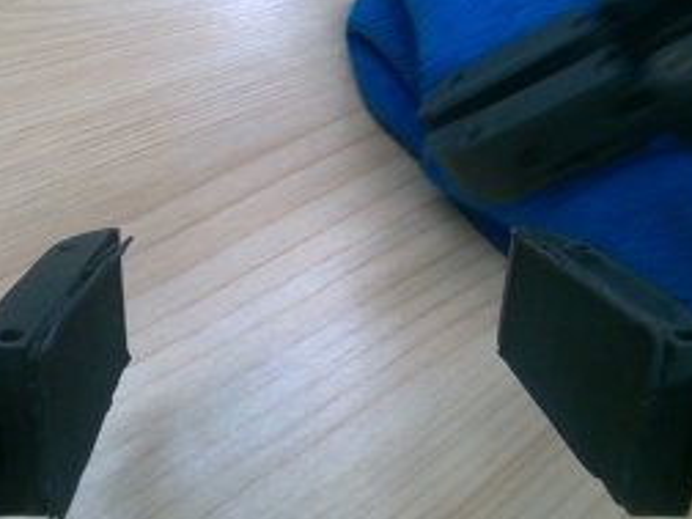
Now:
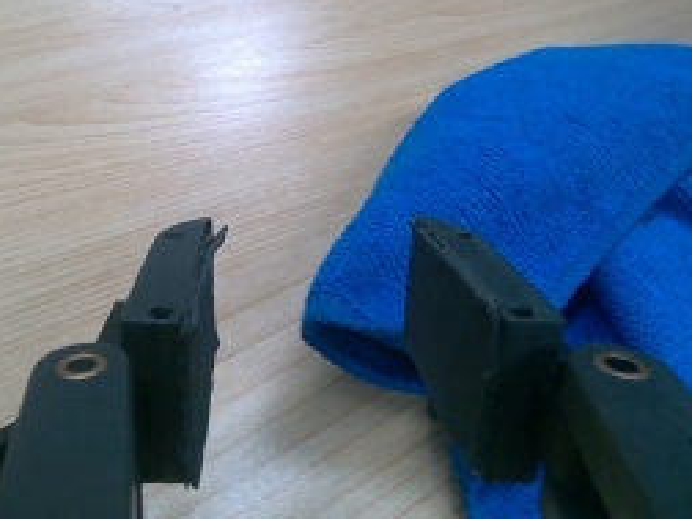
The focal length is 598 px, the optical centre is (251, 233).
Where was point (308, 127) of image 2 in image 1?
out of view
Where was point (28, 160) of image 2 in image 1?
[63, 25]
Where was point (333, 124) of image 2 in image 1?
out of view
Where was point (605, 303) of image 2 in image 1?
moved
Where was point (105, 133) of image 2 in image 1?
out of view
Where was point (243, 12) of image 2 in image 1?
out of view
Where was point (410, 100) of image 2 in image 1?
out of view
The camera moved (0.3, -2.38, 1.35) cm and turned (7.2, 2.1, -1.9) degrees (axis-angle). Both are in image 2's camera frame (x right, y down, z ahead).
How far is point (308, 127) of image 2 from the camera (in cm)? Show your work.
Same point in image 1: out of view, so can't triangulate
Depth by eye ≈ 22.2 cm
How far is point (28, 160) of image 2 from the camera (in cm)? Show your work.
Same point in image 1: (63, 25)
Lens distortion: small
Without the rotation = (63, 25) rotated by (-7.2, -2.1, 1.9) degrees = (51, 98)
Shift in y = 98 − 160 = -62 px
Pixels from centre = 98 − 233 = -135 px
Depth = (focal length × move down − pixels from centre × move ahead) / shift = (598 × (-2.38) − (-135) × 1.35) / (-62) = (-1423.24 − (-182.25)) / (-62) = -1240.99 / (-62) = 20.0 cm
